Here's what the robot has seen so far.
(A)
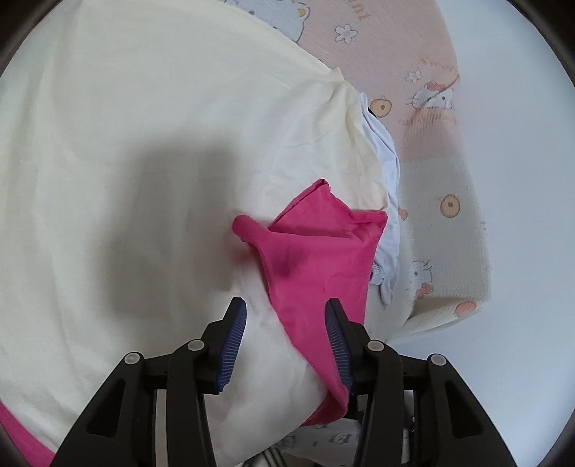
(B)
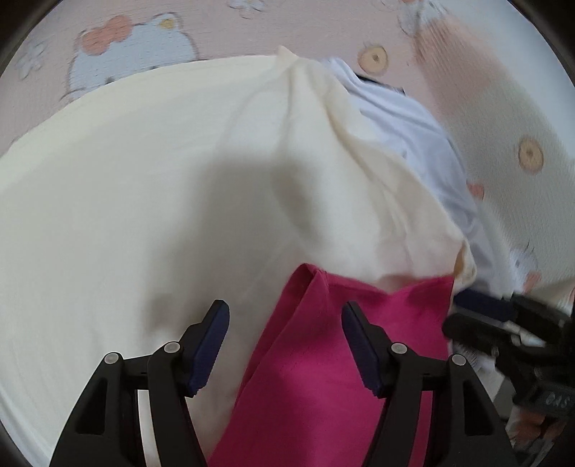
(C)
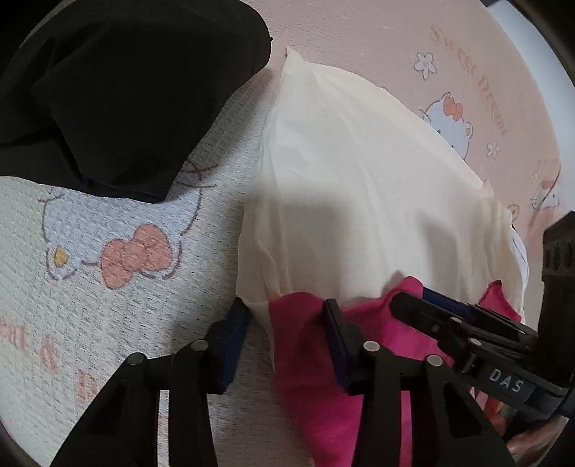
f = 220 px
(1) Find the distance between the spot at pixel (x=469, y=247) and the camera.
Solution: ~0.267 metres
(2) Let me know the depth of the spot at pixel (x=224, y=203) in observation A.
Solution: ~0.192 metres
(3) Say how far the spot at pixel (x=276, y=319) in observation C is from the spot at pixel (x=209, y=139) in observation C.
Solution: ~0.134 metres
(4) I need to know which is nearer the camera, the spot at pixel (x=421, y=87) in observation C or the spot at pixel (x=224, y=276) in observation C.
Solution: the spot at pixel (x=224, y=276) in observation C
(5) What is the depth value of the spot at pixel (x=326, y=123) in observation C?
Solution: ~0.191 metres
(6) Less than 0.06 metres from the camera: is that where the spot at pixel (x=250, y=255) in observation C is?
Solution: no
